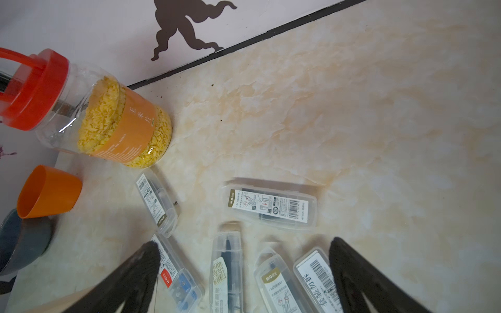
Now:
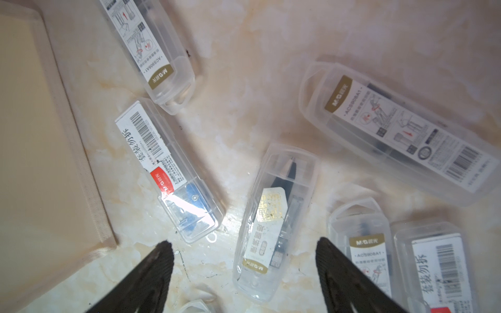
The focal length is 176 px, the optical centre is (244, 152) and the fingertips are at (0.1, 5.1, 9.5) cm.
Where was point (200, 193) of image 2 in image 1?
[186, 278]
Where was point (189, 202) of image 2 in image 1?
[181, 287]
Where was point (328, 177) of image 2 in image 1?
[250, 242]
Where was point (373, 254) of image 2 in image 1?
[278, 284]
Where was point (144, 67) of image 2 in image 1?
[156, 217]
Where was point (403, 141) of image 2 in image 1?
[264, 208]
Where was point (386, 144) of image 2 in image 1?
[258, 212]
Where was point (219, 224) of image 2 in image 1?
[201, 299]
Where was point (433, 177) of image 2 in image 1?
[285, 221]
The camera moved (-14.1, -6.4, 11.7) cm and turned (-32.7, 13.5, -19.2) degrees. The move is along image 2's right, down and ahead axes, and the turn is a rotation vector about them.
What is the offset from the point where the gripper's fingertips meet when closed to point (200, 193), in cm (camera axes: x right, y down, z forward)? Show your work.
In image 1: (186, 278)
Lens distortion: small
Corrected for the turn = (186, 278) rotated by (32.7, -13.5, 19.2) degrees = (129, 139)
Disparity in x = 129 − 200 = -71 px
Pixels from centre = 129 − 244 = -115 px
Depth = (focal length × move right − pixels from centre × move ahead) / disparity = (176 × (-14.1) − (-115) × 11.7) / (-71) = (-2481.6 − (-1345.5)) / (-71) = -1136.1 / (-71) = 16.0 cm
Right of the camera ≈ -4.0 cm
Down from the camera ≈ 3.5 cm
From the fingertips = (right, down, depth) − fingertips = (-4.0, 3.5, 16.0) − (0.1, 5.1, 9.5) = (-4.1, -1.6, 6.5) cm
If I closed now, would that point be between the fingertips? no
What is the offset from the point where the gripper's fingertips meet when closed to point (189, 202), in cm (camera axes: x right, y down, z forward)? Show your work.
In image 1: (181, 287)
Lens distortion: small
Corrected for the turn = (181, 287) rotated by (32.7, -13.5, 19.2) degrees = (123, 145)
Disparity in x = 123 − 189 = -66 px
Pixels from centre = 123 − 244 = -121 px
Depth = (focal length × move right − pixels from centre × move ahead) / disparity = (176 × (-14.1) − (-121) × 11.7) / (-66) = (-2481.6 − (-1415.7)) / (-66) = -1065.9 / (-66) = 16.2 cm
Right of the camera ≈ -5.0 cm
Down from the camera ≈ 4.3 cm
From the fingertips = (right, down, depth) − fingertips = (-5.0, 4.3, 16.2) − (0.1, 5.1, 9.5) = (-5.1, -0.8, 6.7) cm
If I closed now, would that point be between the fingertips? no
